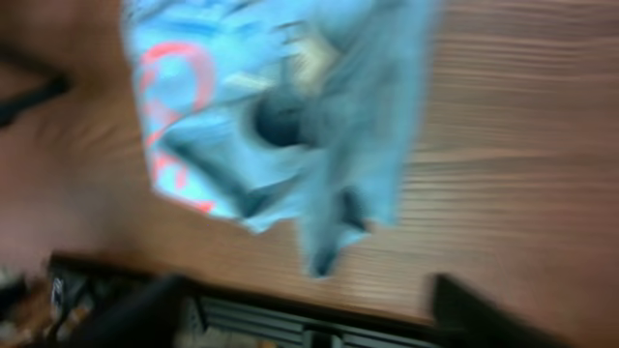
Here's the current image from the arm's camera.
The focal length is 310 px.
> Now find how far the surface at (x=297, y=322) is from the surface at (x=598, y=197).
293 millimetres
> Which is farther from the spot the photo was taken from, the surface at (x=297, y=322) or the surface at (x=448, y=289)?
the surface at (x=297, y=322)
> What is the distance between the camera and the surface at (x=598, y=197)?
222 millimetres
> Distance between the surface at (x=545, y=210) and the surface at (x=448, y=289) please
210 millimetres
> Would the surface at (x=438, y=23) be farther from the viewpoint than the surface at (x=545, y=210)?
no
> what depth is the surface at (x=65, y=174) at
358 millimetres
